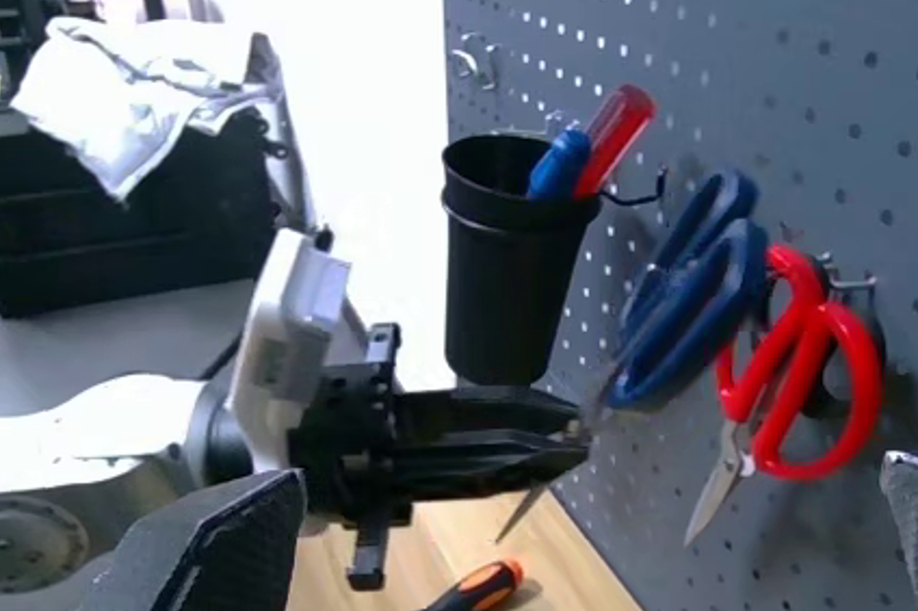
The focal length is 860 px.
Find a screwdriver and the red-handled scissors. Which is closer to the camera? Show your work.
Screwdriver: pixel (490, 586), depth: about 54.8 cm
Red-handled scissors: pixel (778, 386), depth: about 32.2 cm
Compare the depths: 32.2 < 54.8
Closer: red-handled scissors
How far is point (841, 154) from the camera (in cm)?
31.5
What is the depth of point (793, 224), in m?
0.344
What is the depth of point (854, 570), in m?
0.354
